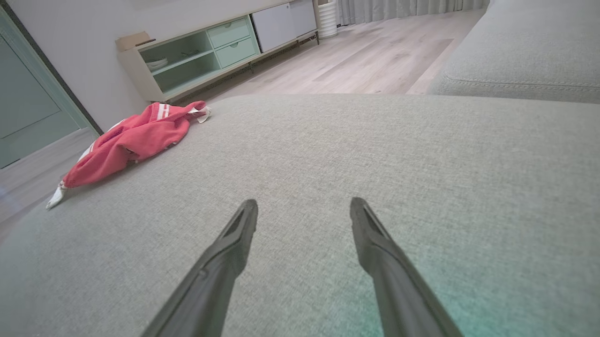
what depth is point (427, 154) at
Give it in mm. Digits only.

169

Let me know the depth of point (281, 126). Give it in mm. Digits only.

274

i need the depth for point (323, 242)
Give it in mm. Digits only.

134

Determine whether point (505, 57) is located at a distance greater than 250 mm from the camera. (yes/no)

yes

